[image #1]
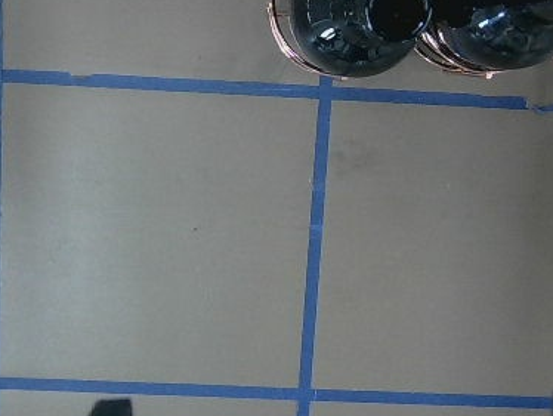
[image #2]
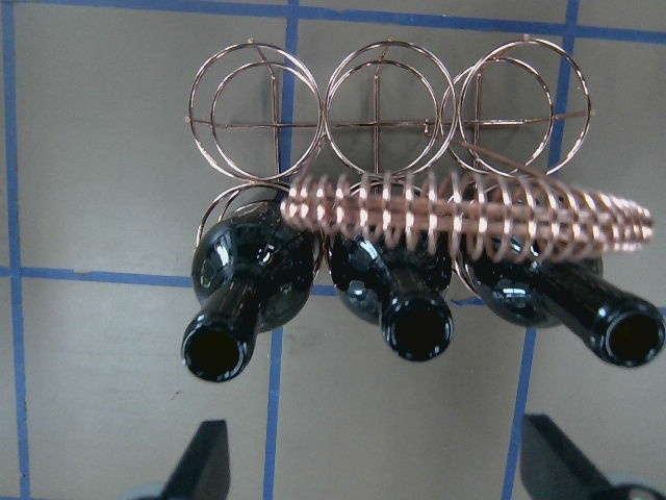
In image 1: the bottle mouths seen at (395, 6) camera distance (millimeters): 249
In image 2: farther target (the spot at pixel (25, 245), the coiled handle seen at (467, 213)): spot at pixel (25, 245)
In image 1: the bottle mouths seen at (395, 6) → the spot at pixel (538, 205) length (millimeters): 328
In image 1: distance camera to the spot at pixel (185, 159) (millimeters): 517
